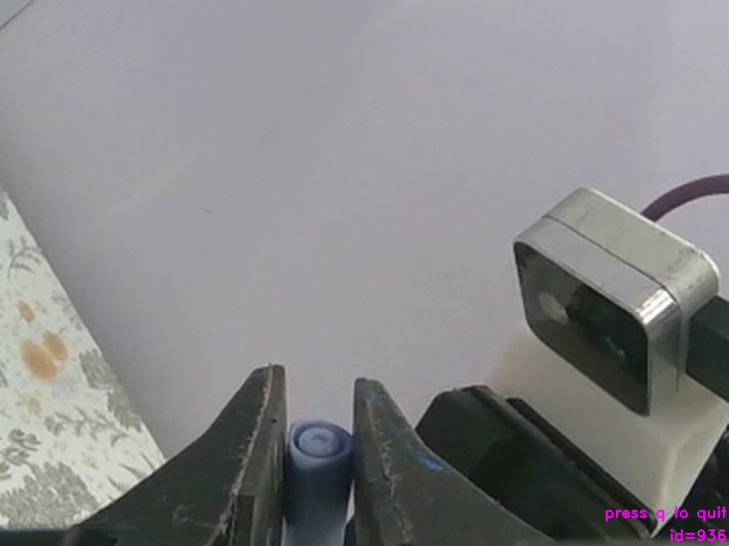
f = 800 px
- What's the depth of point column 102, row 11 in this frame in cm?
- 82.5 centimetres
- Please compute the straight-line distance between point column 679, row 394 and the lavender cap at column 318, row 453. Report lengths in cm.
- 10.0 centimetres
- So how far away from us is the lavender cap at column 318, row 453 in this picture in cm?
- 12.5 centimetres
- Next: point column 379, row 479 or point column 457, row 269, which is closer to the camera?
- point column 379, row 479
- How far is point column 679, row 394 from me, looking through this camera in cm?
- 18.5 centimetres
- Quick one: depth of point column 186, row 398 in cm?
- 77.9 centimetres
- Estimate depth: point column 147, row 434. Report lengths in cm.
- 73.4 centimetres
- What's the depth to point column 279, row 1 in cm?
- 79.8 centimetres
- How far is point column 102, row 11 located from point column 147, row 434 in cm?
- 43.8 centimetres
